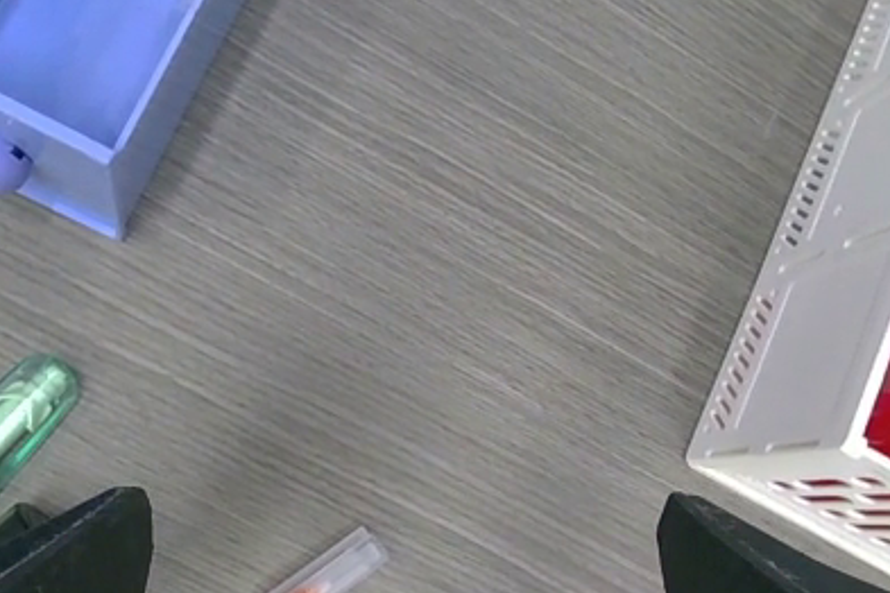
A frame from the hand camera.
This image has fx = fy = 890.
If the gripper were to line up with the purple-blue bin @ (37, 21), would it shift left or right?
Left.
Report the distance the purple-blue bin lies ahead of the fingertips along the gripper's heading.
About 20.9 centimetres.
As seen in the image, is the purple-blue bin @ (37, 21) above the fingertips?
Yes.
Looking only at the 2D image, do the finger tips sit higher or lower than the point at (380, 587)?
Higher.
